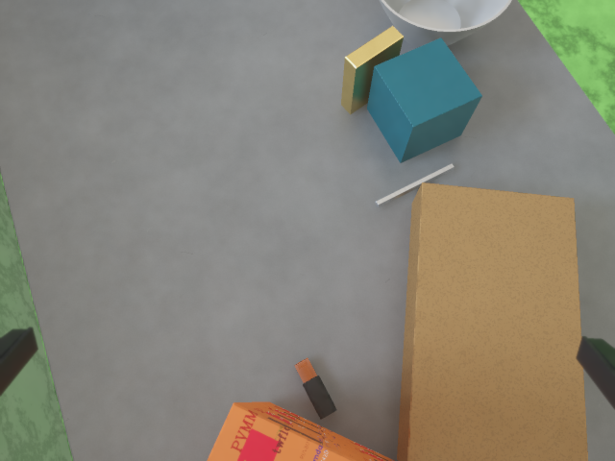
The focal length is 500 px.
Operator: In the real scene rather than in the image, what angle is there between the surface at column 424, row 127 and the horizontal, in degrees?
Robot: Approx. 89°.
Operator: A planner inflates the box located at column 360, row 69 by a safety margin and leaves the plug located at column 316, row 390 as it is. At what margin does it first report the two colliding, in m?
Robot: Approx. 0.219 m.
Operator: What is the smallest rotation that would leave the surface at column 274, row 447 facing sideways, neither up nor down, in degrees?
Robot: Approx. 90°.
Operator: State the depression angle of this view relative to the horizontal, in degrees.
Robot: Approx. 71°.
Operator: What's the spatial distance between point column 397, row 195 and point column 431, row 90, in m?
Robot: Approx. 0.089 m.
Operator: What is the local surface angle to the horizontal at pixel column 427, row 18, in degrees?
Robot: Approx. 0°.
